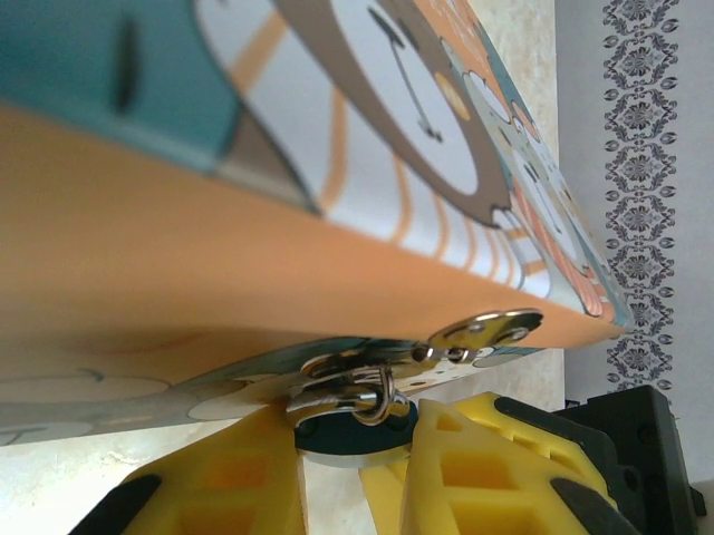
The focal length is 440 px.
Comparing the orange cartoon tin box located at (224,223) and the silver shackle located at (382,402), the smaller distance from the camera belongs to the orange cartoon tin box.
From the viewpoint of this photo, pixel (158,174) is 2.6 cm away.
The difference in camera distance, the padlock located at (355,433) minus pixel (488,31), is -25.7 cm.
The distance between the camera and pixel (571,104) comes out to 54.1 cm.
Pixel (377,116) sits 4.2 cm from the camera.
